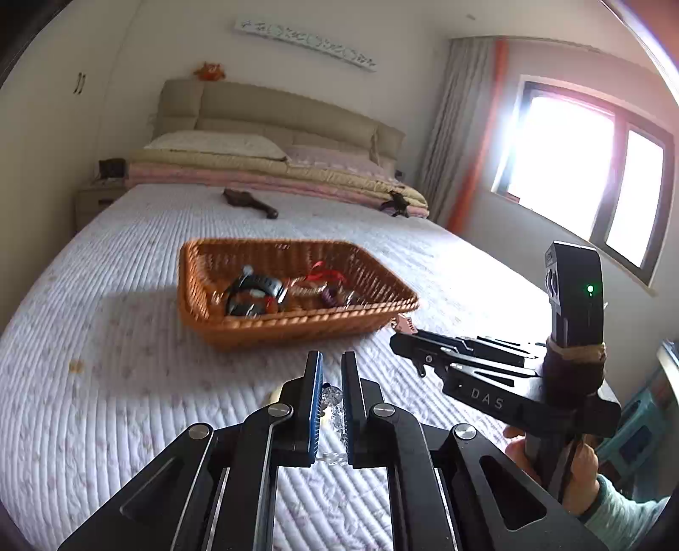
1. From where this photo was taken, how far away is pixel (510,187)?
1.69 metres
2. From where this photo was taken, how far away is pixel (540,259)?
1.45 metres
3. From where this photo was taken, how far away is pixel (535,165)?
1.45 metres
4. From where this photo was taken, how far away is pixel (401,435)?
0.06 metres
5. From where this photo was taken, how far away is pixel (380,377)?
0.28 metres
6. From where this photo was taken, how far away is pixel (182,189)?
0.83 metres
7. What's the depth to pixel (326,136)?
1.64 metres
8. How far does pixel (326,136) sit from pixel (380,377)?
1.81 metres
